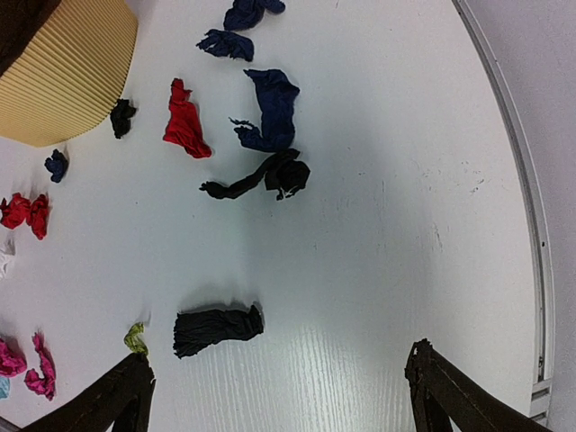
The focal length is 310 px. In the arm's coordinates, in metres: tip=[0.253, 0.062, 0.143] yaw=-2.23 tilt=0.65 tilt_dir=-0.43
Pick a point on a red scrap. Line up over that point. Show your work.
Red scrap: at (183, 130)
Where the gripper would land: (313, 312)
Gap right in the picture ≈ -0.110 m
Gap up in the picture ≈ 0.158 m
Picture right, in the arm's axes = (cos(yaw), sin(yaw)) = (cos(-2.23), sin(-2.23)) = (-0.612, -0.790)
Picture up, in the arm's axes = (-sin(yaw), cos(yaw)) = (0.790, -0.612)
Move = gap right * picture right + gap up * picture up = -0.110 * (-0.612, -0.790) + 0.158 * (0.790, -0.612) = (0.192, -0.010) m
New position = tip + move = (0.253, 0.062) + (0.192, -0.010) = (0.445, 0.052) m
Length of the move = sqrt(0.192^2 + (-0.010)^2) = 0.192 m
Already lined up (within 0.02 m)? 0.192 >= 0.02, so no
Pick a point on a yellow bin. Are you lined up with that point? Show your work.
Yellow bin: at (63, 85)
Where the gripper would land: (313, 312)
Gap right in the picture ≈ -0.224 m
Gap up in the picture ≈ 0.204 m
Picture right, in the arm's axes = (cos(yaw), sin(yaw)) = (cos(-2.23), sin(-2.23)) = (-0.612, -0.790)
Picture up, in the arm's axes = (-sin(yaw), cos(yaw)) = (0.790, -0.612)
Move = gap right * picture right + gap up * picture up = -0.224 * (-0.612, -0.790) + 0.204 * (0.790, -0.612) = (0.298, 0.052) m
New position = tip + move = (0.253, 0.062) + (0.298, 0.052) = (0.551, 0.114) m
Length of the move = sqrt(0.298^2 + 0.052^2) = 0.303 m
Lined up (within 0.02 m)? 0.303 >= 0.02, so no
